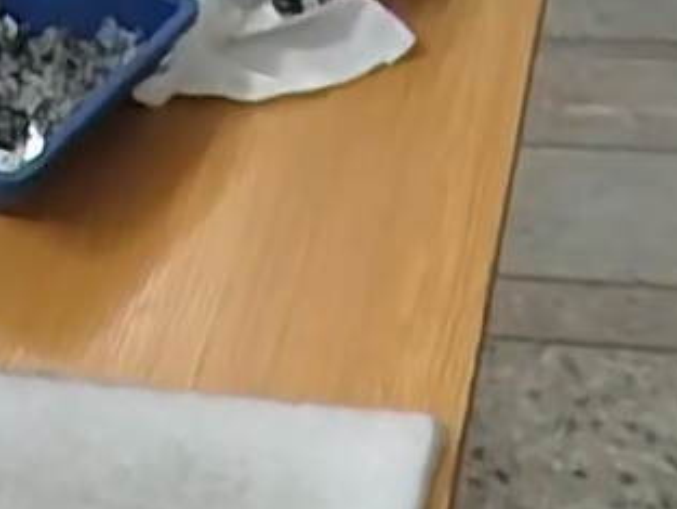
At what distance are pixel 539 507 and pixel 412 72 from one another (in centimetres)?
75.6

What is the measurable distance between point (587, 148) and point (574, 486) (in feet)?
1.342

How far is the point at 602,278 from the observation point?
1.390m

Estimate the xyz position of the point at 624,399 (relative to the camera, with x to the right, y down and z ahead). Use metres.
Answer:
(0.264, 0.133, 1.308)

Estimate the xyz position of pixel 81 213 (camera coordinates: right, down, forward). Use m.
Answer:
(-0.096, -0.015, 0.526)

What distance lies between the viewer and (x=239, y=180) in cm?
51.8

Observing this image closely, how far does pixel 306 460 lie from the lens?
1.404ft

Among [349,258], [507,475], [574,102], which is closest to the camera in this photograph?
[349,258]

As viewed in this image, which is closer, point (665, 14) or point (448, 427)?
point (448, 427)

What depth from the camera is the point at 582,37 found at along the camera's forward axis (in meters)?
1.601

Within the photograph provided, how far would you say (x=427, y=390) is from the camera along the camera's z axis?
0.460 m

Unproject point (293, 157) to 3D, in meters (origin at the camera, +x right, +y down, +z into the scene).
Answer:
(-0.017, -0.037, 0.526)

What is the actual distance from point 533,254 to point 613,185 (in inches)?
4.83

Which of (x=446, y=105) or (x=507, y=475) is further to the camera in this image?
(x=507, y=475)

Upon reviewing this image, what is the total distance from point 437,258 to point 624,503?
2.660 feet

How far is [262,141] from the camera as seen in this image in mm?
534

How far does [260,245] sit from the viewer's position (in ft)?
1.632

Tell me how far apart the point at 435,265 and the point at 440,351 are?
35 millimetres

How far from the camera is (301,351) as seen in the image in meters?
0.471

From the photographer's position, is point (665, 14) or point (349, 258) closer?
point (349, 258)

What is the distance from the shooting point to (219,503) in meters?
0.422

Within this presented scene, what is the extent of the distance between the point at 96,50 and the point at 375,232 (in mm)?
142

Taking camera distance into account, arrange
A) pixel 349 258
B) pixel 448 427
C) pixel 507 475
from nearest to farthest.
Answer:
pixel 448 427 → pixel 349 258 → pixel 507 475
